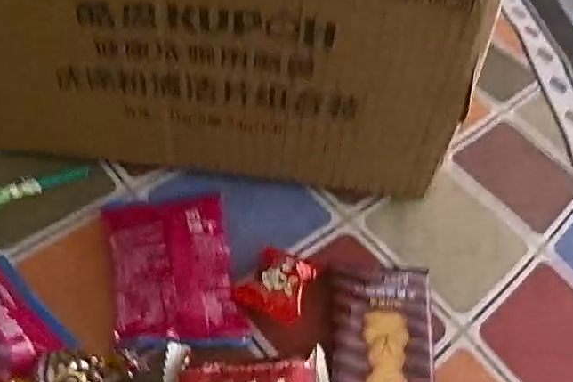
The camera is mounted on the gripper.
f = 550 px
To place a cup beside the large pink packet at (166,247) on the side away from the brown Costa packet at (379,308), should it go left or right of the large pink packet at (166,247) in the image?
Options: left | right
left
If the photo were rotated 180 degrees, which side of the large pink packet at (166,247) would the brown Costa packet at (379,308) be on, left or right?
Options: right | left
left
